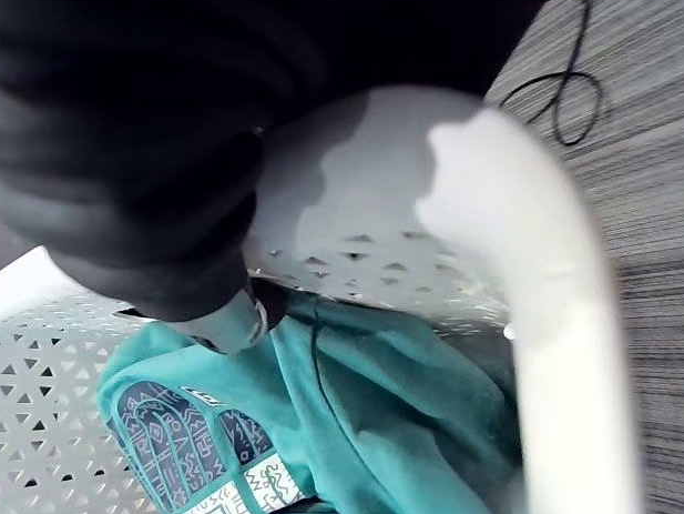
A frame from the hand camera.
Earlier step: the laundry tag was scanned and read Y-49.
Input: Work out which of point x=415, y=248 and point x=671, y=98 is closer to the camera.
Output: point x=415, y=248
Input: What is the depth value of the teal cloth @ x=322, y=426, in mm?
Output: 121 mm
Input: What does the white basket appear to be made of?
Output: plastic
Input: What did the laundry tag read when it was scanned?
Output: Y-49
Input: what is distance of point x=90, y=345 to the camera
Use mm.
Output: 204 mm
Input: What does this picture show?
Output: A dark, wrinkled arm-like shape reaches into a white perforated basket holding a teal garment with a patterned design, with a grey streaked surface and a thin black cord outside it.
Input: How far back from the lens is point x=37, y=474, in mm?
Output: 190 mm
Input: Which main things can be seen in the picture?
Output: teal garment, white perforated basket, dark gripper or sleeve, thin black cord
